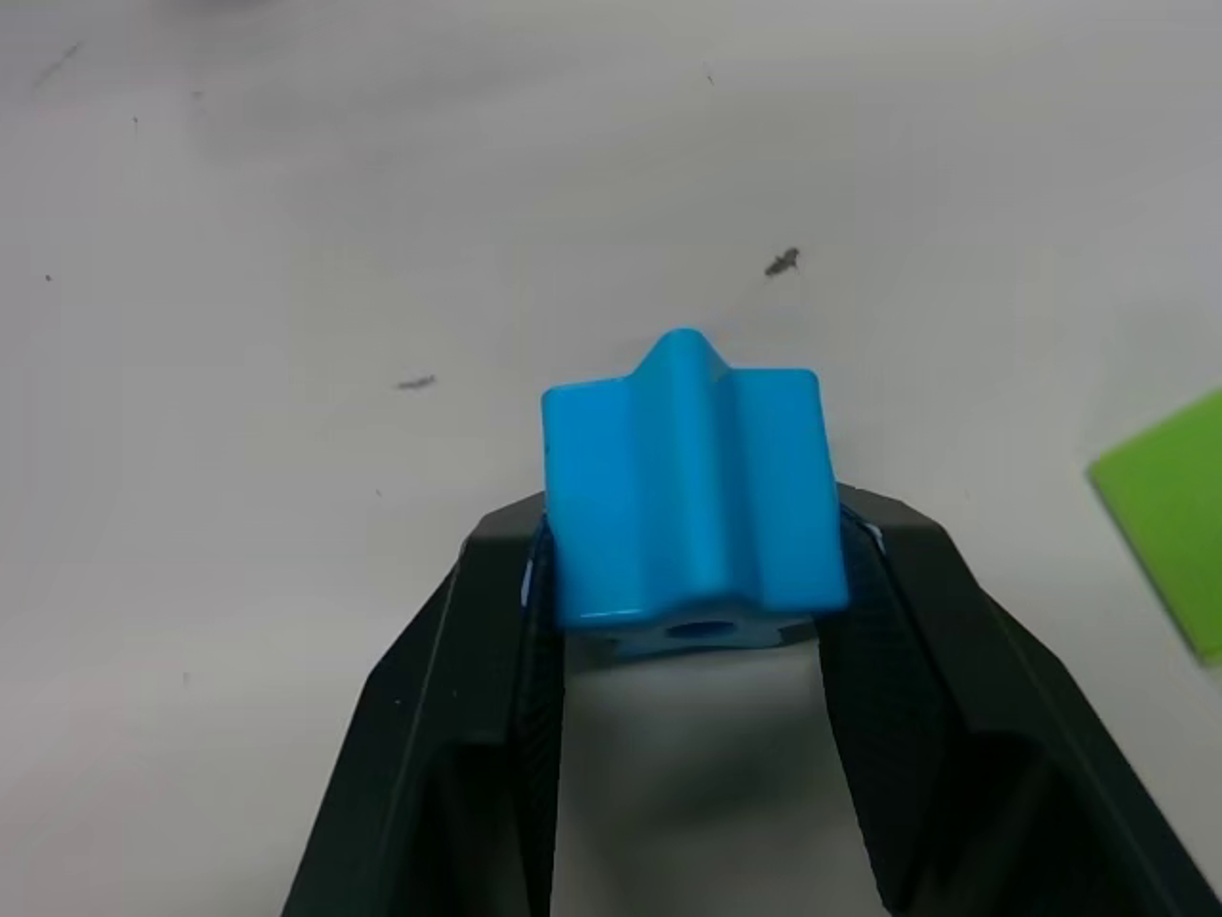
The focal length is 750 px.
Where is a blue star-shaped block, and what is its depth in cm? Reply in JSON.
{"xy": [692, 507], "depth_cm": 7.0}
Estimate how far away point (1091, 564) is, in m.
0.09
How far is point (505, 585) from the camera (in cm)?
7.0
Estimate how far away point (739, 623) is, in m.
0.08
